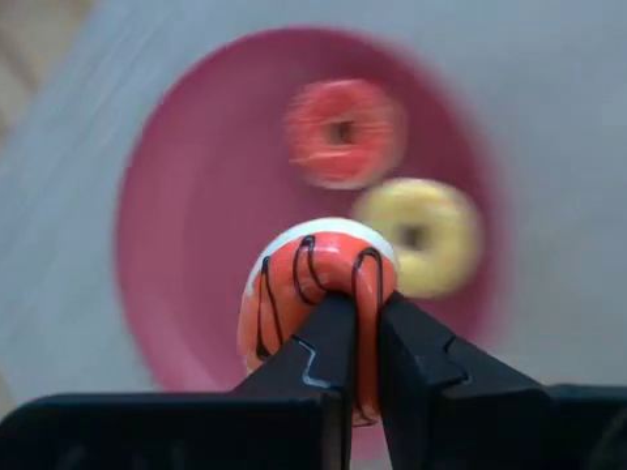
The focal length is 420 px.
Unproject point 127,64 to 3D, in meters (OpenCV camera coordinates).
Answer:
(-0.119, -0.109, 0.273)

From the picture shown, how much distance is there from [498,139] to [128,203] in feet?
0.65

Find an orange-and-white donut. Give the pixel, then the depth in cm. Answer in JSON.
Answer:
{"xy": [310, 294], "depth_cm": 10.1}

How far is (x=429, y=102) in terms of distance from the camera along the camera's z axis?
176 mm

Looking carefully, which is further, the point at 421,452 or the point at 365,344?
the point at 365,344

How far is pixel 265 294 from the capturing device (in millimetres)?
107

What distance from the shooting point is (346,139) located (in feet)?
0.62

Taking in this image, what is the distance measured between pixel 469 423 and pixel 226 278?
0.20m

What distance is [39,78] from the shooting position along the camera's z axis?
309 millimetres

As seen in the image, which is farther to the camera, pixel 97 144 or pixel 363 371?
pixel 97 144

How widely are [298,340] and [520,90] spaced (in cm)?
16.2

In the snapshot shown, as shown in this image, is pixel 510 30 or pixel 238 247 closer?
pixel 510 30

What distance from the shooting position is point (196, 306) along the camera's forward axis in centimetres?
24.5

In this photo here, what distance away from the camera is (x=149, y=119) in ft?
0.76

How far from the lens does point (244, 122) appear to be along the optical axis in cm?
23.2

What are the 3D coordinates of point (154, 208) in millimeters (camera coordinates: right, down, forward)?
(-93, -16, 252)

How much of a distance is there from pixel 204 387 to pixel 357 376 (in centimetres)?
16.6

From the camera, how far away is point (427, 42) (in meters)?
0.20
